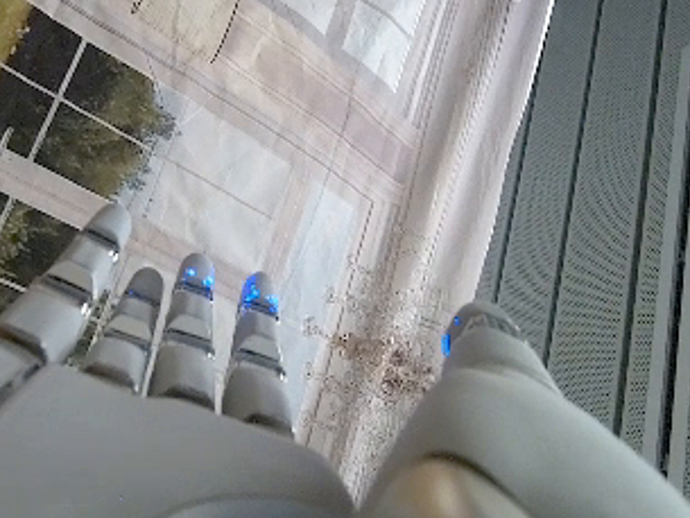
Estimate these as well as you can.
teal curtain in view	No.
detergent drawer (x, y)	No detergent drawer in this image.
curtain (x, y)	78,107
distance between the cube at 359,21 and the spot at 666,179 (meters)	No cube in view.
